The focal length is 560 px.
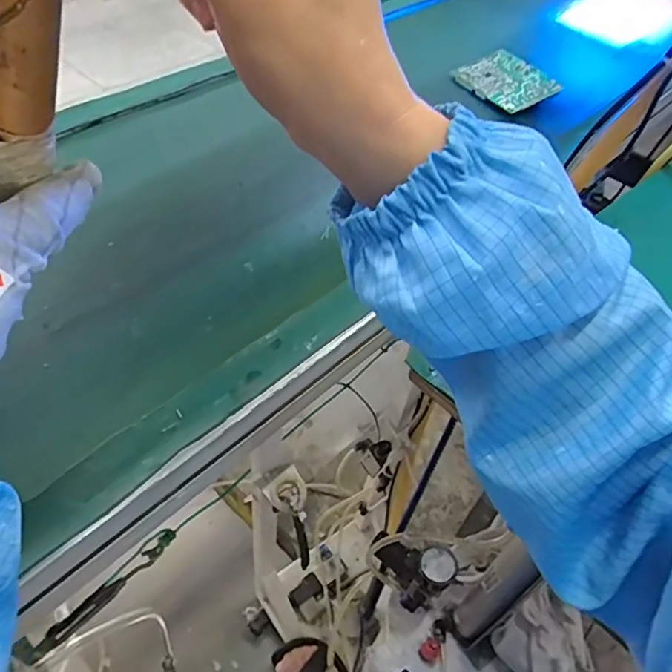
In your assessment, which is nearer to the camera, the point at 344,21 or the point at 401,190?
the point at 344,21

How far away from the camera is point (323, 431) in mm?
1250

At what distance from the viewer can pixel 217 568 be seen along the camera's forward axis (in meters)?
1.124

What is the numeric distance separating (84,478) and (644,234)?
0.809m

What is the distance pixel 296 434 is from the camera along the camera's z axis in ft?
4.125

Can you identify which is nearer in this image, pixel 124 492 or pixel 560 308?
pixel 560 308

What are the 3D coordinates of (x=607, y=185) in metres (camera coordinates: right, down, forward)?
(0.755, -0.417, 1.549)

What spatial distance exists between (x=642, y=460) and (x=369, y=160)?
17.0 centimetres

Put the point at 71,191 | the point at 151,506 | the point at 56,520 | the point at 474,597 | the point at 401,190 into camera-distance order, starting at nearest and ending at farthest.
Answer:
the point at 401,190, the point at 71,191, the point at 56,520, the point at 151,506, the point at 474,597

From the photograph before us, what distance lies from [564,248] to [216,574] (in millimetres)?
1104

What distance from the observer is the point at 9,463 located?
37.0cm

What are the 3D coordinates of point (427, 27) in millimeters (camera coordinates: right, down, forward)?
(191, -643, 1161)

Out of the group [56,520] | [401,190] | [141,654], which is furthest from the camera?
[141,654]

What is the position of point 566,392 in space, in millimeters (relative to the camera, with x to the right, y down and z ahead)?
(95, 23, 231)

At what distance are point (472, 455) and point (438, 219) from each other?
114 mm

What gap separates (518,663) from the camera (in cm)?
58.2

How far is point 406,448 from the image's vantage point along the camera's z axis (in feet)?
2.546

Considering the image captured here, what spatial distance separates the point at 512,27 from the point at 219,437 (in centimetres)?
101.0

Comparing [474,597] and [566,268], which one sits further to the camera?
[474,597]

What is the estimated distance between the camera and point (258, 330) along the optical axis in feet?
1.566

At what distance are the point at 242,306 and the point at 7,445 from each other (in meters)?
0.209

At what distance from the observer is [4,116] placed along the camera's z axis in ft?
0.703

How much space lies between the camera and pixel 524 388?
0.222 metres
